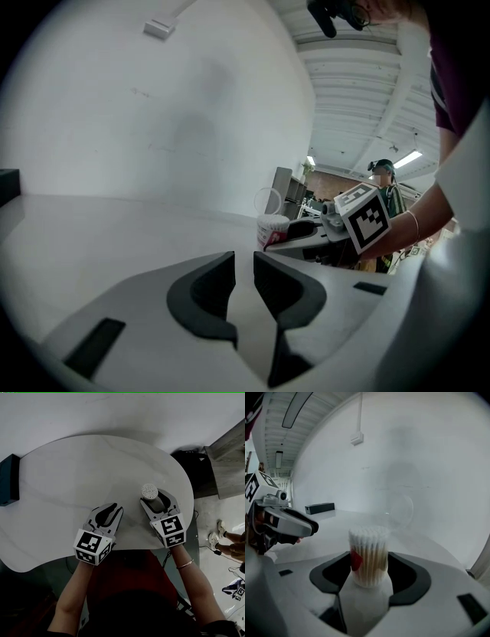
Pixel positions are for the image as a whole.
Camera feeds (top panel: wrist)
### Which of the point at (x=162, y=181) or the point at (x=270, y=224) is the shorter distance from the camera?
For the point at (x=162, y=181) versus the point at (x=270, y=224), closer to the camera is the point at (x=270, y=224).

### Is it the point at (x=178, y=146) or the point at (x=307, y=166) that's closer to the camera?
Looking at the point at (x=178, y=146) and the point at (x=307, y=166), what sits nearer the lens is the point at (x=178, y=146).

### I need the actual distance from the point at (x=162, y=181) to the point at (x=270, y=224), not the on-screen one.
Taking depth into account, the point at (x=162, y=181) and the point at (x=270, y=224) are 369 mm apart.

### Distance of the point at (x=198, y=171) from the lens?
The z-distance from the camera to the point at (x=198, y=171) is 436 mm.

### Check whether the distance from the camera to the point at (x=307, y=140) is below 900 mm.
No.

### How far does the point at (x=228, y=160) lie from the point of view of this shot?
The picture puts the point at (x=228, y=160) at a depth of 533 mm.

